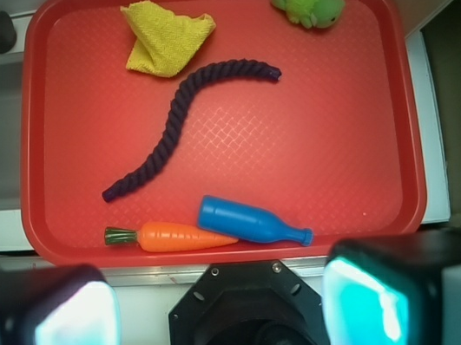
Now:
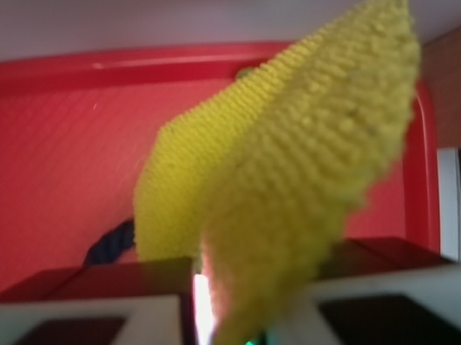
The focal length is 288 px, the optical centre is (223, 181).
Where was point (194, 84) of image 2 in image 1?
[246, 0]
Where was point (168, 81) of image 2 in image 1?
out of view
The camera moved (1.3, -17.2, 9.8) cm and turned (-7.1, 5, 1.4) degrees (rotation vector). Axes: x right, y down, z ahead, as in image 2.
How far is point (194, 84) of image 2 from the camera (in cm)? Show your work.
Match in image 1: (246, 0)
Lens distortion: too large to triangulate
Depth by eye ≈ 17.9 cm
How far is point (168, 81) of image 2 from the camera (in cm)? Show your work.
Match in image 1: out of view, so can't triangulate
Depth by eye ≈ 17.7 cm
